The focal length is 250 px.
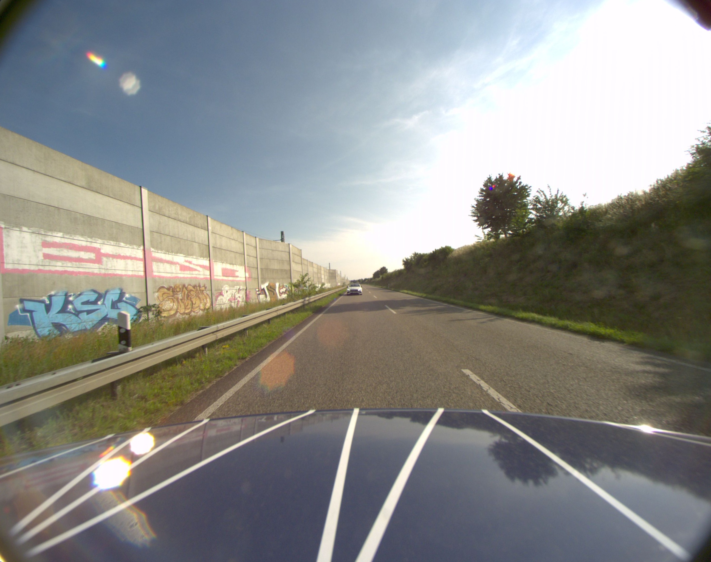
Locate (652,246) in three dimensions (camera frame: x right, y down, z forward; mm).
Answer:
(11824, -1515, 9998)

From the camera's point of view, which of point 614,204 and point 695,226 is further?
point 614,204

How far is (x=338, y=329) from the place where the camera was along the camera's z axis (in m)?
8.98

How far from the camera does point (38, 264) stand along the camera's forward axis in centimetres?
796

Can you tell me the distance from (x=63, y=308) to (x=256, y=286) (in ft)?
49.6

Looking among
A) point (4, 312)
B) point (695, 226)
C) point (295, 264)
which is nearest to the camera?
point (4, 312)

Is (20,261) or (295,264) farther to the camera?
(295,264)

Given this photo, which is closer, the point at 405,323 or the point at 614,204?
the point at 405,323

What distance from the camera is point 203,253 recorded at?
16142 millimetres

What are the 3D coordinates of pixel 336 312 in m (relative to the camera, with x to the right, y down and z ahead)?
(-1.16, 1.62, 13.97)

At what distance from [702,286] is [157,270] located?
69.0 feet

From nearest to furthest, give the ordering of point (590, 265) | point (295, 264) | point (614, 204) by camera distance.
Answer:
point (590, 265), point (614, 204), point (295, 264)

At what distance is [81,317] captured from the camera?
9089 mm

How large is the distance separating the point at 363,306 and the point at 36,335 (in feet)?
46.0

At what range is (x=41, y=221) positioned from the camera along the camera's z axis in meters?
8.09

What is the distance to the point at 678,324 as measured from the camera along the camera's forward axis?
274 inches

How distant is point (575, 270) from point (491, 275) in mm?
7914

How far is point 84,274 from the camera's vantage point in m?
9.25

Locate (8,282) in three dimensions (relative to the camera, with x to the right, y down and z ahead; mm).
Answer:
(-10155, -44, 7267)

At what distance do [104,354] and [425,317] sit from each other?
1040 cm

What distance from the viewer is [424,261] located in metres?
49.8

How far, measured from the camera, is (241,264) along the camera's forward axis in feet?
69.3

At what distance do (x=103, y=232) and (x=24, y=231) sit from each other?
2.37 m
